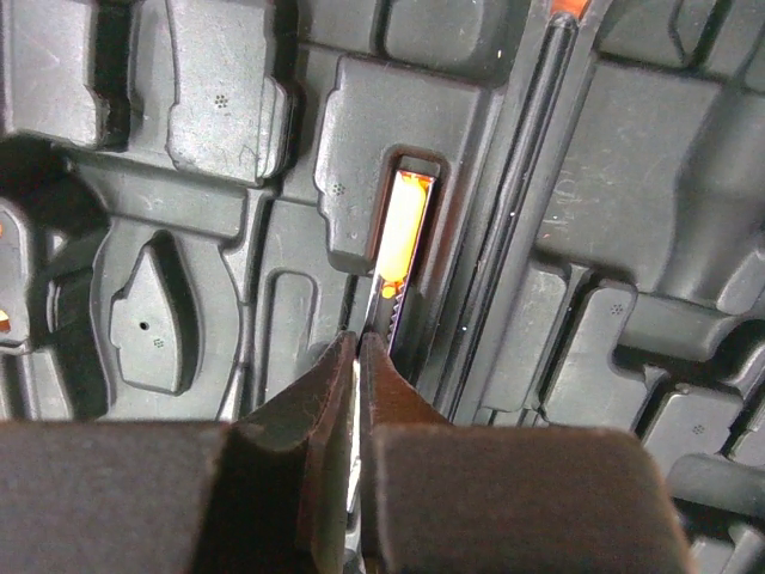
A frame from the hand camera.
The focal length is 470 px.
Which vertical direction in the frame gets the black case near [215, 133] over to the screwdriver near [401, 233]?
Down.
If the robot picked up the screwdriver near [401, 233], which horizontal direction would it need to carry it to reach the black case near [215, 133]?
Left.
